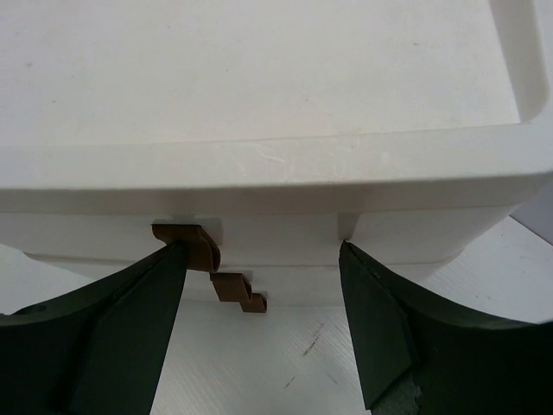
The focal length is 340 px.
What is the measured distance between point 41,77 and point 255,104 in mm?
94

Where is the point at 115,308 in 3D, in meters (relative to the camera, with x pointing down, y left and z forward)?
(0.024, 0.041, 0.085)

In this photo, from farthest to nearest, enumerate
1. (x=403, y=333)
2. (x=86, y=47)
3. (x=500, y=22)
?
(x=86, y=47) → (x=500, y=22) → (x=403, y=333)

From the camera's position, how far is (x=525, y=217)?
0.33 m

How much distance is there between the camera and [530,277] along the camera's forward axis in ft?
1.01

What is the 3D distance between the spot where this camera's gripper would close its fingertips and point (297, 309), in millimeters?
190

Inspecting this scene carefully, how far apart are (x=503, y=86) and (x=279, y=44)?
8.1cm

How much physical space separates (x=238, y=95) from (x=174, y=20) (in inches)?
2.00

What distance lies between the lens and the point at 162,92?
0.13 meters

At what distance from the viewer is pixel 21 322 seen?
0.202 feet

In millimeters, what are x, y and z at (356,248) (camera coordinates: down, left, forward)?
(15, -33, 138)

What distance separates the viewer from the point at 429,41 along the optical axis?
0.402 feet

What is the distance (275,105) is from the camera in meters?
0.12

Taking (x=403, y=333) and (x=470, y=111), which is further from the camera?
(x=470, y=111)

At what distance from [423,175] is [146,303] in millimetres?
92

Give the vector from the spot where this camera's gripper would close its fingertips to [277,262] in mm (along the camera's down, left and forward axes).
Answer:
(10, -7, 34)

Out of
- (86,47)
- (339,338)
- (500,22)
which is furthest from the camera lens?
(339,338)

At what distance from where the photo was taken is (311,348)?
307 mm

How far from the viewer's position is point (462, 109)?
112mm

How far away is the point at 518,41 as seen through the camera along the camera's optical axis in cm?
11.1

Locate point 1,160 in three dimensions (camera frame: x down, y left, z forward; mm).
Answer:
(-18, 95, 115)

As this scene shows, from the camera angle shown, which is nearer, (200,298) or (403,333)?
(403,333)

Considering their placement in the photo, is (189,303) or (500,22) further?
(189,303)

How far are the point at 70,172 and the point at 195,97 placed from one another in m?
0.05

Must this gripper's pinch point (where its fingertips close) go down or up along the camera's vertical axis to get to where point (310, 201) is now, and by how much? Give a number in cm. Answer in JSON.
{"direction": "up", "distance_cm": 2.0}

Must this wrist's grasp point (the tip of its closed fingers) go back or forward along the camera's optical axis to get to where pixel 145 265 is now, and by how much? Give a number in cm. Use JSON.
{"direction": "back", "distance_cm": 3.7}

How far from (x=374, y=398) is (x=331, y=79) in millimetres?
107
